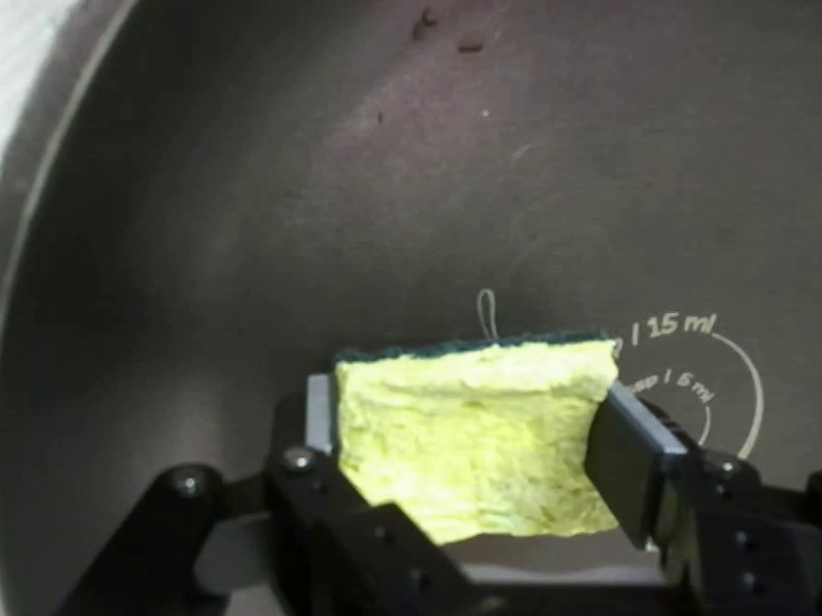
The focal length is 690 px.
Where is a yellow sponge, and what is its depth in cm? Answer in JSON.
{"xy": [479, 453], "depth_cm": 15.7}
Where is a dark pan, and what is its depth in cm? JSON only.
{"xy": [177, 264], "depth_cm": 16.2}
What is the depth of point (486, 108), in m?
0.155
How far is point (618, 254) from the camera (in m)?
0.169
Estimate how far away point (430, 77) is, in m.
0.152
